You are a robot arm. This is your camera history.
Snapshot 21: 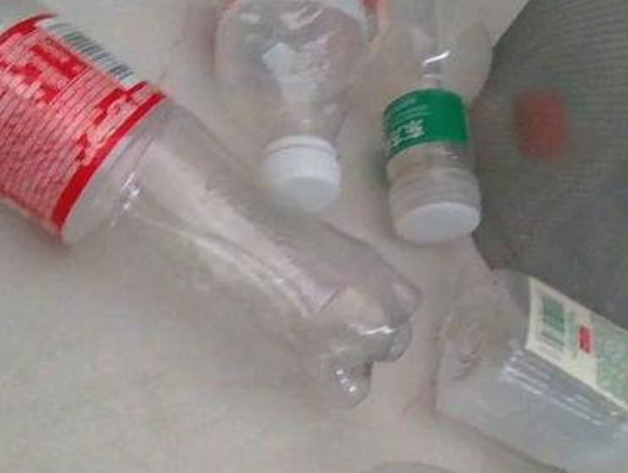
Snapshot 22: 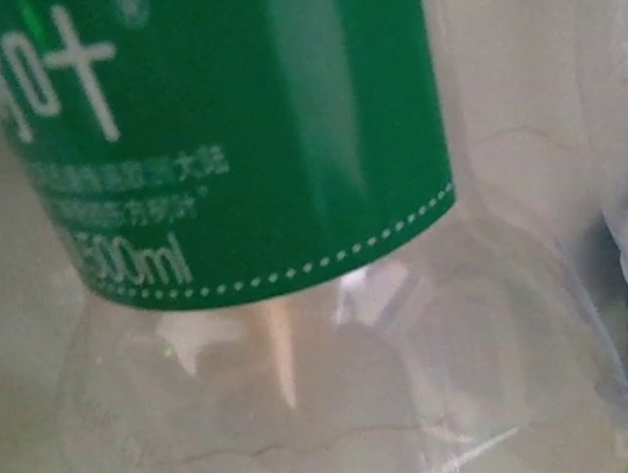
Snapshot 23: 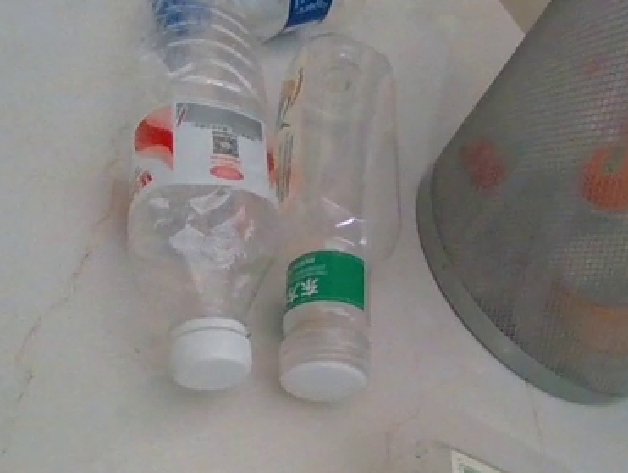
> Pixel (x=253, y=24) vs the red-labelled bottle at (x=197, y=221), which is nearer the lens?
The red-labelled bottle at (x=197, y=221).
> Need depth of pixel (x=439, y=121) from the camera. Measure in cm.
51.0 cm.
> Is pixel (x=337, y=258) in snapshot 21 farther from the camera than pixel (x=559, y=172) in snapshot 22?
Yes.
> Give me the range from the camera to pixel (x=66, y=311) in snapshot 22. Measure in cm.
9.5 cm.
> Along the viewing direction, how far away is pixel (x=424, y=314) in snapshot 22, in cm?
12.6 cm.
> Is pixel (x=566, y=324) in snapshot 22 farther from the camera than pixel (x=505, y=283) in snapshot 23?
No.
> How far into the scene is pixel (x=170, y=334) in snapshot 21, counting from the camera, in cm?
25.5 cm.
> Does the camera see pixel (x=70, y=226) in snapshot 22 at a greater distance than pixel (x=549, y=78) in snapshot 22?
No.
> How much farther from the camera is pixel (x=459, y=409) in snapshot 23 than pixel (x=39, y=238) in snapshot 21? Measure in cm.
9.7 cm.
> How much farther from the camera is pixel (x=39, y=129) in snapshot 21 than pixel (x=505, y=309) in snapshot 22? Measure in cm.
7.6 cm.
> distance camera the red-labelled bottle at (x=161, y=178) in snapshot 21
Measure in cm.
22.3 cm.
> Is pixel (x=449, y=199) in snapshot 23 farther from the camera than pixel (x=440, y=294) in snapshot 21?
Yes.
